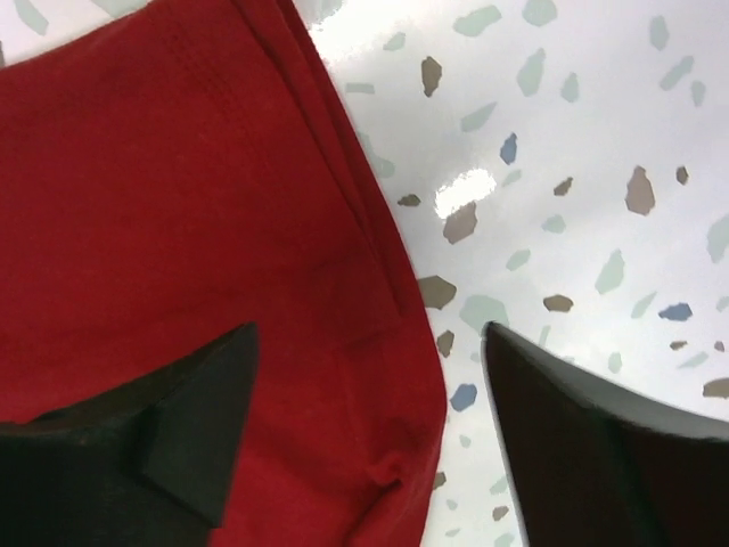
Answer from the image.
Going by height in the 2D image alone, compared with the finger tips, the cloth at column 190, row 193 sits higher.
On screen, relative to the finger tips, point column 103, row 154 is higher.
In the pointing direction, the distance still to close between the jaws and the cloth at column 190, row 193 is 5 centimeters.
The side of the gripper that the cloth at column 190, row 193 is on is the left.
